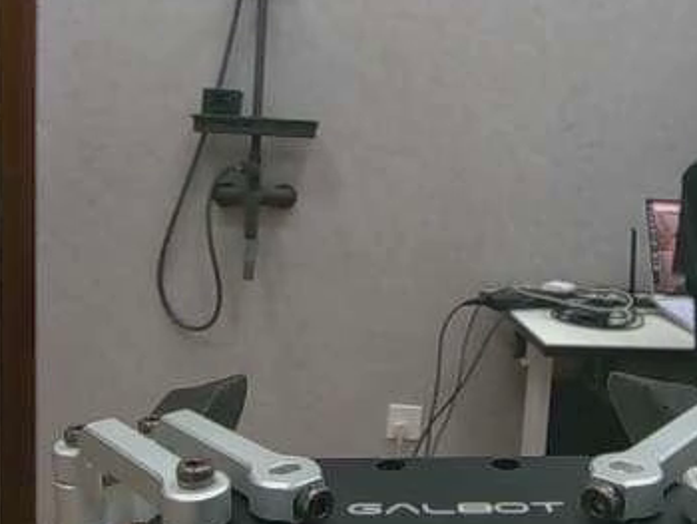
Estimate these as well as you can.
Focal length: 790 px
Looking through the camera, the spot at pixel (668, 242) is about 1.75 m away.
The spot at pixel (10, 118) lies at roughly 1.05 m from the camera.
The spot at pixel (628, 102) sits 1.91 m from the camera.
